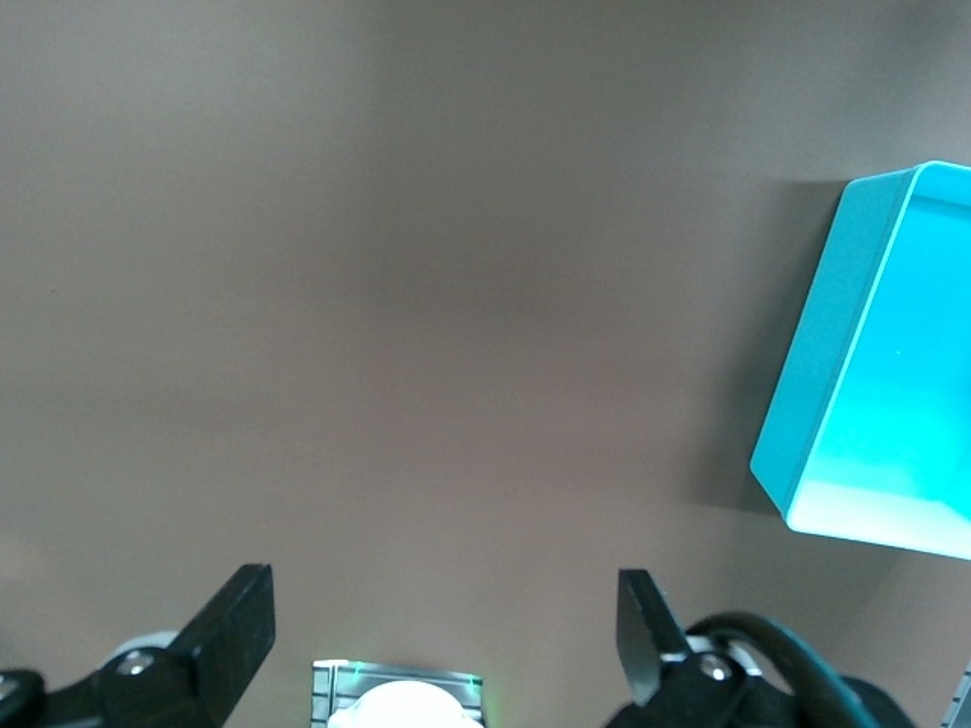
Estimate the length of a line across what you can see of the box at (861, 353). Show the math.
True size ≈ 32.1 cm
Edges: (861, 179), (861, 540)
Apparent size = 540 - 179 = 361 px
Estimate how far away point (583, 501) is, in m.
0.62
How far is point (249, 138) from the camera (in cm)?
51.4
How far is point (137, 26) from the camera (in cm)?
48.8
